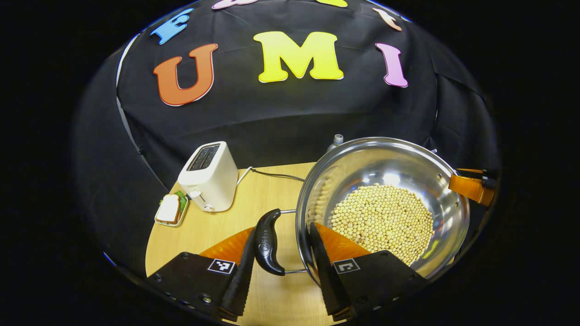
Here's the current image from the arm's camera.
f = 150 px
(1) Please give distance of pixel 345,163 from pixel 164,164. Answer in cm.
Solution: 81.9 centimetres
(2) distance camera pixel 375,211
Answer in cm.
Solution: 19.4 centimetres
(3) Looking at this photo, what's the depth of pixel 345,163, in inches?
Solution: 8.3 inches
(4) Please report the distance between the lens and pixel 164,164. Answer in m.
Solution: 0.558 metres
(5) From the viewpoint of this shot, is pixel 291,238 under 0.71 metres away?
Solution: Yes
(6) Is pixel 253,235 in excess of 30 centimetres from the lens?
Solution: No
